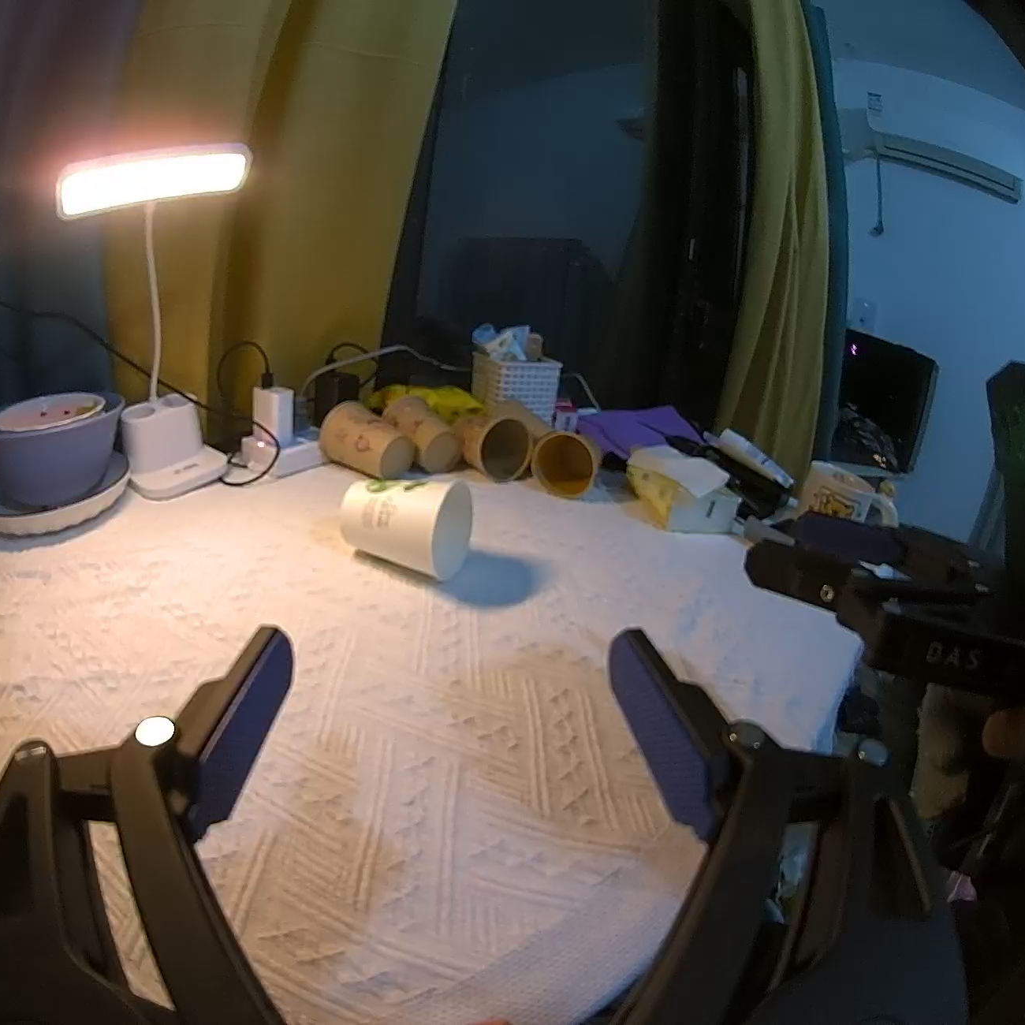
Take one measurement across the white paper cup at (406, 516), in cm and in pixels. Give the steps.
Real span ~ 5.9 cm
Edge pixels: (406, 481), (406, 567)
Span in pixels = 567 - 481 = 86 px
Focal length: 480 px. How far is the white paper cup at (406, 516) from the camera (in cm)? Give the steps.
Depth = focal length * real span / span in pixels = 480 * 5.9 / 86 = 32.9 cm
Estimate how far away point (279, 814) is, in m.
0.164
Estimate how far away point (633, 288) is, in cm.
103.2
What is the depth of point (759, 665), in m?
0.274
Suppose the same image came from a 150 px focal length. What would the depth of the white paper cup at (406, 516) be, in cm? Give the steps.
Depth = focal length * real span / span in pixels = 150 * 5.9 / 86 = 10.3 cm
